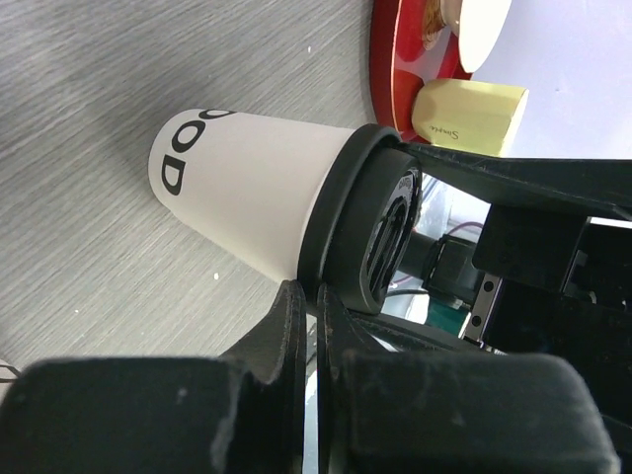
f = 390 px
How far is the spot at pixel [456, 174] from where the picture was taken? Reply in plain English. The camera sees the spot at pixel [456, 174] at a depth of 17.1cm.
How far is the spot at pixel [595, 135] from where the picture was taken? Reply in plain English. The camera sees the spot at pixel [595, 135] at a depth of 59.3cm.
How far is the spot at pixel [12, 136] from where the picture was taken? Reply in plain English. The camera sees the spot at pixel [12, 136] at a depth of 14.5cm.
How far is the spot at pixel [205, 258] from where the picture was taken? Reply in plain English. The camera sees the spot at pixel [205, 258] at a depth of 26.0cm.
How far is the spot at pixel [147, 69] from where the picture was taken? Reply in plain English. The camera sees the spot at pixel [147, 69] at a depth of 18.0cm.
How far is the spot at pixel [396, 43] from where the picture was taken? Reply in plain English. The camera sees the spot at pixel [396, 43] at a depth of 37.8cm.
